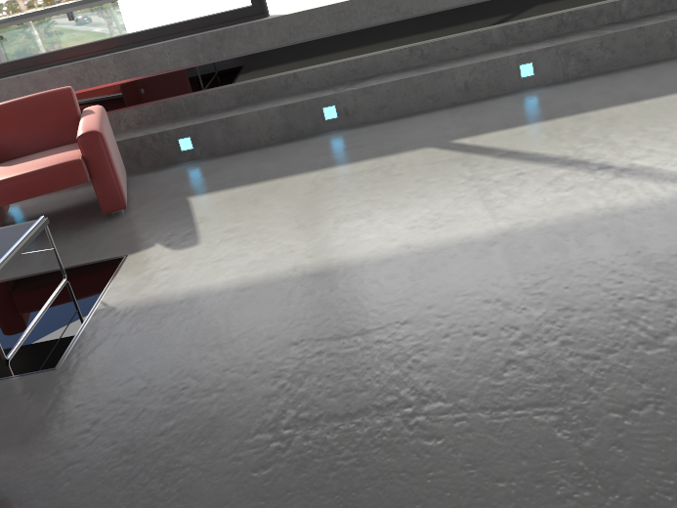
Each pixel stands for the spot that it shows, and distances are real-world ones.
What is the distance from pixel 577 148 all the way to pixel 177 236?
8.75ft

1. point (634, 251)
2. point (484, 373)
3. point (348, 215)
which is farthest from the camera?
point (348, 215)

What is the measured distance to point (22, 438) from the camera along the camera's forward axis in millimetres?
3784

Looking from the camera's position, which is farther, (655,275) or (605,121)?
(605,121)

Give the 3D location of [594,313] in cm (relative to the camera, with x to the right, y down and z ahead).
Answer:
(108, 25, 365)

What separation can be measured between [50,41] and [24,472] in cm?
510

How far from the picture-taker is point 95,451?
3.55 metres

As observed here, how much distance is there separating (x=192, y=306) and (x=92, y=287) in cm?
92

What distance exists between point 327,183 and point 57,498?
323 cm

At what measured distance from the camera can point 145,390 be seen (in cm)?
392

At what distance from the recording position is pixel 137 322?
4.61m

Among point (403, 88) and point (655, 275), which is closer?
point (655, 275)

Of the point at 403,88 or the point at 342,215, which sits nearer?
the point at 342,215

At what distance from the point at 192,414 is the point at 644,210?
8.20 ft

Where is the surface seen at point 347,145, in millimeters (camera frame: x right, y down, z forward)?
(69, -856, 6786)

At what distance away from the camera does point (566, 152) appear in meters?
5.50

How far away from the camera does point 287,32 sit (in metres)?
7.36

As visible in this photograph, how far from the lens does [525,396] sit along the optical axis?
10.6 feet

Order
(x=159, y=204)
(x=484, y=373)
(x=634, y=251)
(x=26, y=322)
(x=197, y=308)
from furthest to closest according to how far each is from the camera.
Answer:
(x=159, y=204), (x=26, y=322), (x=197, y=308), (x=634, y=251), (x=484, y=373)

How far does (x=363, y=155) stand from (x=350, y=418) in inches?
133

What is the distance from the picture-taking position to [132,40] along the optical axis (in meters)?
7.55

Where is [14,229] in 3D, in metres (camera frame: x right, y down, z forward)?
(-1.95, -0.15, 5.22)

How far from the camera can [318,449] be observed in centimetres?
321
